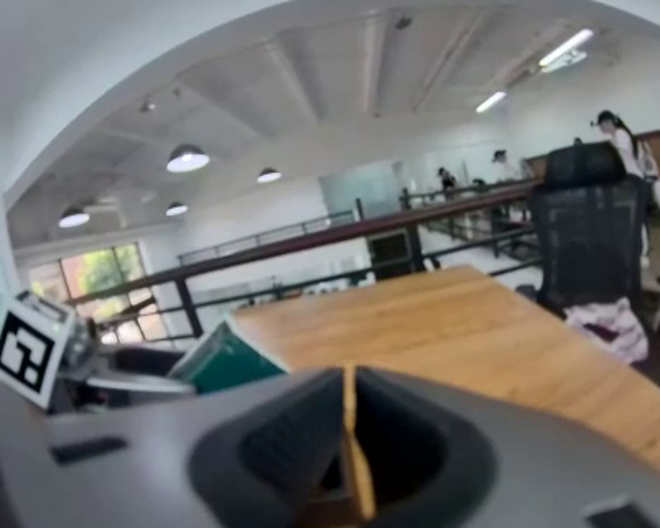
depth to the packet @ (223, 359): 22 cm
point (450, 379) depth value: 37 cm
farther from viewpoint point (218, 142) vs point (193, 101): Point (218, 142)
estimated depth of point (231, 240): 657 cm
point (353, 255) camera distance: 608 cm
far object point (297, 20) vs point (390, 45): Point (390, 45)
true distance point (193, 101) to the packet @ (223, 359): 486 cm
